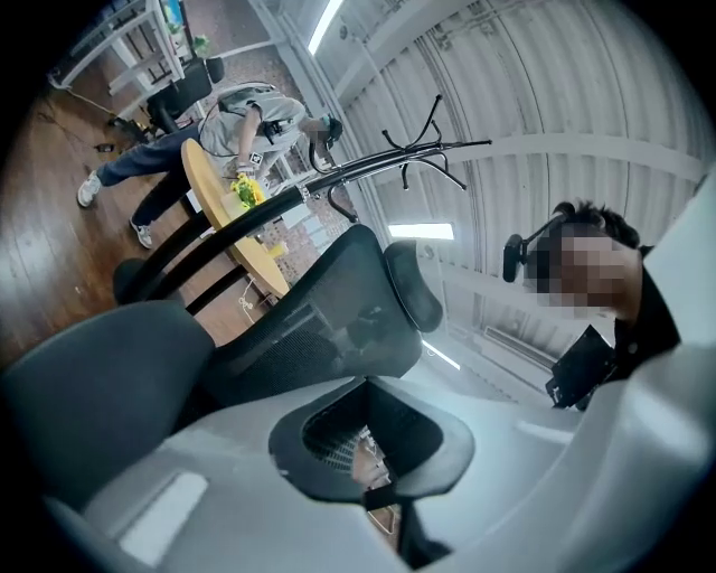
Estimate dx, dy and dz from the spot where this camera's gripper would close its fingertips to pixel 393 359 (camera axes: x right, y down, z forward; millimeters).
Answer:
(86, 163, 387)

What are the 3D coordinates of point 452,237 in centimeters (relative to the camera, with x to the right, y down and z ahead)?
(93.0, -54.1, 159.3)

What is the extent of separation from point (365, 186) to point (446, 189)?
126.8 centimetres

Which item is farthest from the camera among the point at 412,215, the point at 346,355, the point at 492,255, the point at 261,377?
the point at 412,215

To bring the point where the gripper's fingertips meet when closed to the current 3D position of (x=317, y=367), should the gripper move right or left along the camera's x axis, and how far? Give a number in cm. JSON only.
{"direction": "left", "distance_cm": 11.1}

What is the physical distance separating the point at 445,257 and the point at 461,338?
5.254 feet

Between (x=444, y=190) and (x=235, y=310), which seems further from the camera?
(x=444, y=190)

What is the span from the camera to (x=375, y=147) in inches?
78.70

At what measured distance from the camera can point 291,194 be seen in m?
0.34

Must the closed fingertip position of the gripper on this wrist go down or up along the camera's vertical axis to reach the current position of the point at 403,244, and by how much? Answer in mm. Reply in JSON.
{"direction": "up", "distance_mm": 179}

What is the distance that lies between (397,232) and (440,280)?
1.09 metres

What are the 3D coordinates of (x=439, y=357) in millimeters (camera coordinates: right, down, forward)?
(1746, 1550, 3531)

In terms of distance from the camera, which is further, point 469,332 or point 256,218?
point 469,332

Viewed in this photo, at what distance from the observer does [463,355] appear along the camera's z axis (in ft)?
9.55

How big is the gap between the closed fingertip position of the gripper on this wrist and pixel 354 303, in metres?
0.30

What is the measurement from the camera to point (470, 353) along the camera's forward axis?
2.71m

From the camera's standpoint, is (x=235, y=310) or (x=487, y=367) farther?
(x=487, y=367)

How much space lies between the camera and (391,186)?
7.418 feet

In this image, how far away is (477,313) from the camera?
2397 millimetres

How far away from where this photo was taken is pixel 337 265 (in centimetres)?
36.9

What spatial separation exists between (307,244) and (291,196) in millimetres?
2432

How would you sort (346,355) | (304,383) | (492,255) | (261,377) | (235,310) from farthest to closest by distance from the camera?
(492,255)
(235,310)
(346,355)
(304,383)
(261,377)

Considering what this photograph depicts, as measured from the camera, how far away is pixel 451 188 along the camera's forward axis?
68.17 inches

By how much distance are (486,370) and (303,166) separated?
4720 millimetres

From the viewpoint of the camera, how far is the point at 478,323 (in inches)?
97.31

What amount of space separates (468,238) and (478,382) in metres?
2.96

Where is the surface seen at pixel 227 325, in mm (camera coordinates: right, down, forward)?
(-1169, 305, 1222)
